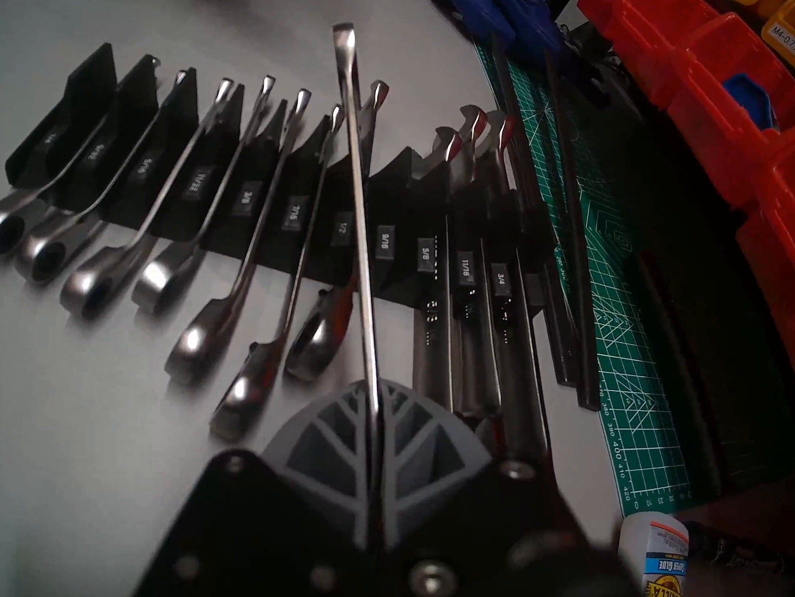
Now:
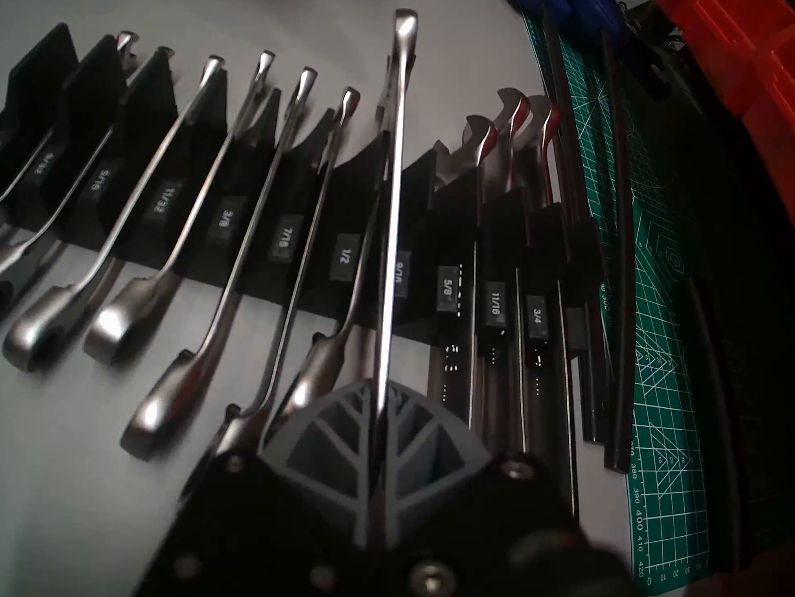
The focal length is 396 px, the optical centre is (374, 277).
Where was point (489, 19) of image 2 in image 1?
[444, 48]
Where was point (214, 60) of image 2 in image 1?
[226, 81]
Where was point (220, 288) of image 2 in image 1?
[241, 253]
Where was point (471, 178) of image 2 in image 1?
[440, 170]
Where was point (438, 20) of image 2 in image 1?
[399, 50]
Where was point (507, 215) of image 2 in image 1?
[471, 193]
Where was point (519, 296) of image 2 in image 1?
[484, 261]
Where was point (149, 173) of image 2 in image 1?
[181, 164]
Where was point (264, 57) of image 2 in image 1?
[267, 80]
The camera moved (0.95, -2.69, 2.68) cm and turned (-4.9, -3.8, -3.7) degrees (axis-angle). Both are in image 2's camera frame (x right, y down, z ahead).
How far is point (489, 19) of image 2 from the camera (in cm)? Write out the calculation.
Same point in image 1: (444, 48)
Lens distortion: too large to triangulate
Estimated depth ≈ 30.2 cm
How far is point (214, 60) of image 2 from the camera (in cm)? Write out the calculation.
Same point in image 1: (226, 81)
Lens distortion: too large to triangulate
Estimated depth ≈ 14.8 cm
